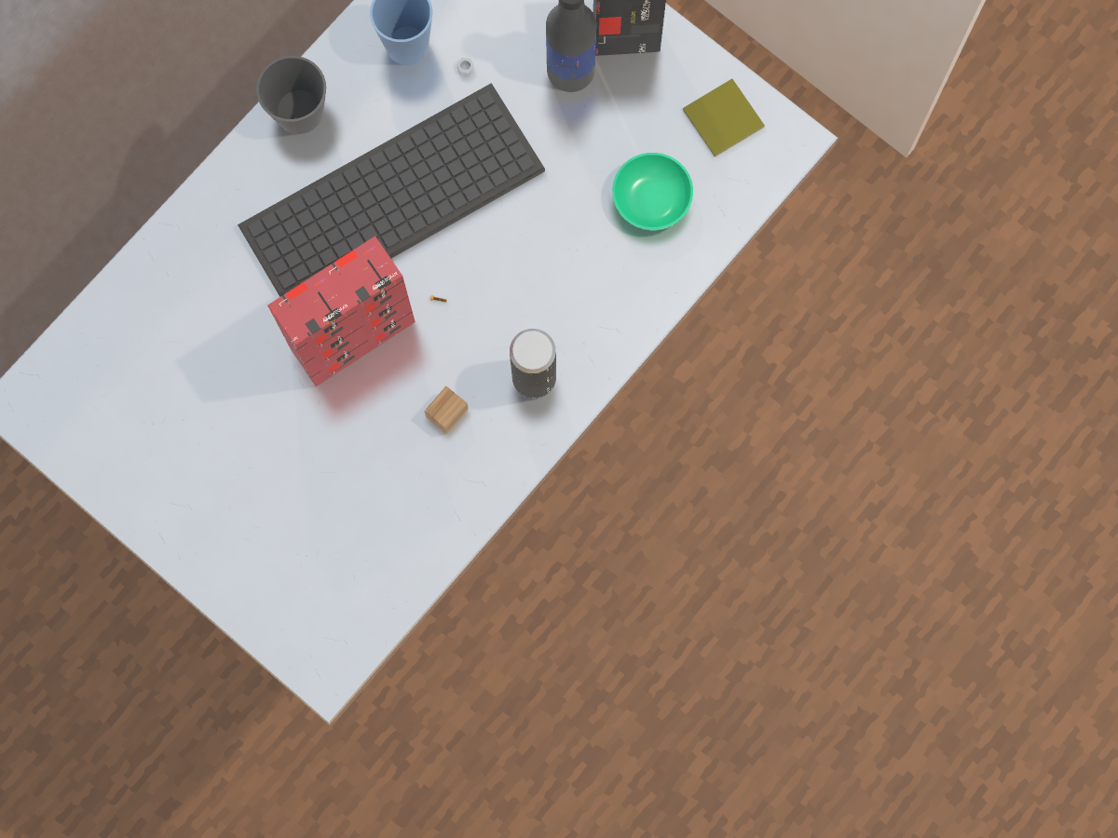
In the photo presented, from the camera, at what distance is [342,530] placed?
243.6 cm

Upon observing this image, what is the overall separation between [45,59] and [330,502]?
2.042 feet

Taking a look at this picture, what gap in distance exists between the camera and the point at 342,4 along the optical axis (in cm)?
308.0

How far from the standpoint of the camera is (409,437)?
2.46m

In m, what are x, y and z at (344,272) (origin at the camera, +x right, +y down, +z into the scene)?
(-0.240, -0.164, 2.297)

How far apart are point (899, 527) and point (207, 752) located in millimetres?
1105

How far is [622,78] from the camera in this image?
2.56 metres

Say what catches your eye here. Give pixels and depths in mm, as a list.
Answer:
- keyboard [396, 191]: 2510 mm
- tile [723, 117]: 2539 mm

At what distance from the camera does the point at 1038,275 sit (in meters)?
3.25

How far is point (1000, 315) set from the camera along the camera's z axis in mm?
3235

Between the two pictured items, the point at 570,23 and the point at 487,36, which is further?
the point at 487,36

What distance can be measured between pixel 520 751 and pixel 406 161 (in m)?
1.00

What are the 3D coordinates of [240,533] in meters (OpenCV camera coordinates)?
(-0.376, 0.136, 2.436)

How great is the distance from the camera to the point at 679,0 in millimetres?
3350

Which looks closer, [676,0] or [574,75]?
[574,75]

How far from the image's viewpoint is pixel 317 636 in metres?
2.41

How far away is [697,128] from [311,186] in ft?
1.57
